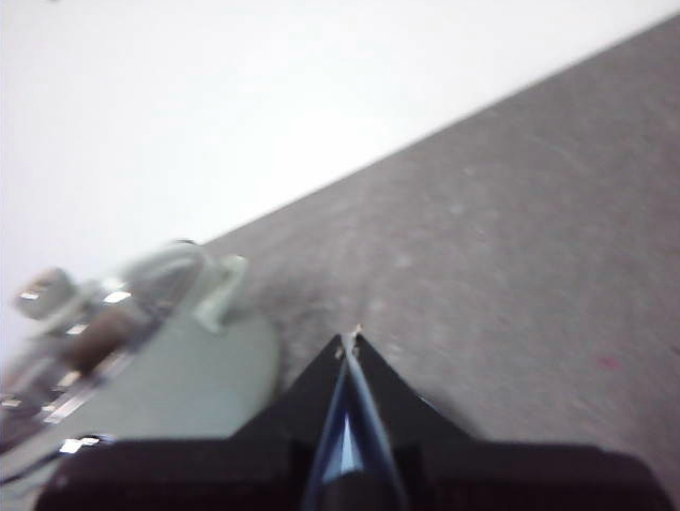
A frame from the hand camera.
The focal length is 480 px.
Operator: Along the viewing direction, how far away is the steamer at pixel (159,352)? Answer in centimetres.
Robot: about 34.3cm
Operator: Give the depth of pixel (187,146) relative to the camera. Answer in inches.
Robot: about 33.3in
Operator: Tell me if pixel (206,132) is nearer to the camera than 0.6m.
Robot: no
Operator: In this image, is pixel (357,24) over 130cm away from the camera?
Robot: no
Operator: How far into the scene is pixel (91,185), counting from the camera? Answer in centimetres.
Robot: about 91.5cm
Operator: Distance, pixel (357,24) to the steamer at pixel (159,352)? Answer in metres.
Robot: about 0.552m
